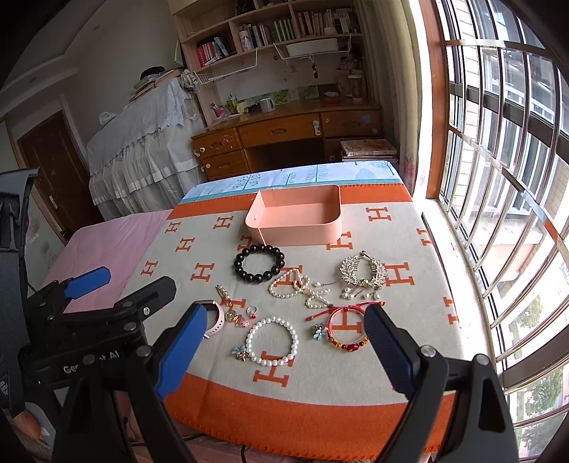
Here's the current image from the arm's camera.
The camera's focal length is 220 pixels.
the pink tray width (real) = 187 millimeters
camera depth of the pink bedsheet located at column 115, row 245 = 843 millimeters
